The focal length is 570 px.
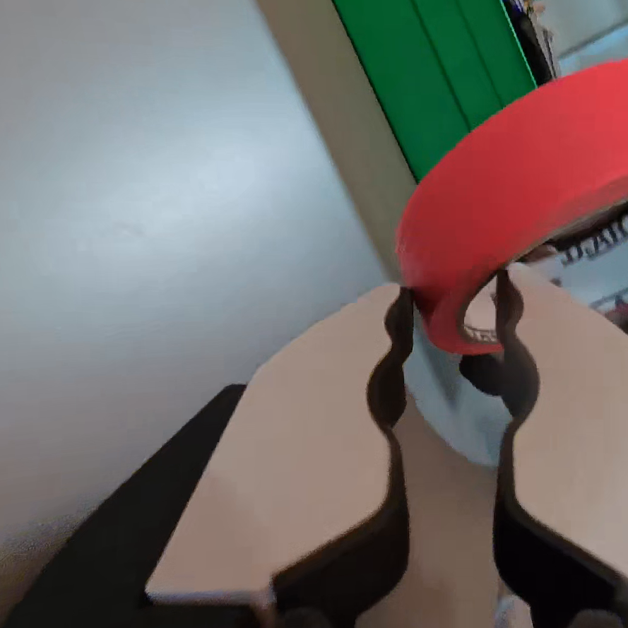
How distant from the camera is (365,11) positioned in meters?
0.390

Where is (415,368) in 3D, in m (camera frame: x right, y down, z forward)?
(0.052, 0.026, 0.266)

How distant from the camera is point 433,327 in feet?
0.443

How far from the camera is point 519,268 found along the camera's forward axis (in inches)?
4.58

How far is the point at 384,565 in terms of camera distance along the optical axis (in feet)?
0.241

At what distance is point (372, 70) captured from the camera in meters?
0.399

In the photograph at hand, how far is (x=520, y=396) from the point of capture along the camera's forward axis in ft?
0.312

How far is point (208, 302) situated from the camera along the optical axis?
0.549ft

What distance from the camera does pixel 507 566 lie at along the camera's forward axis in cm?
7.2

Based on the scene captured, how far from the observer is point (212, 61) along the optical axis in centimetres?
22.5
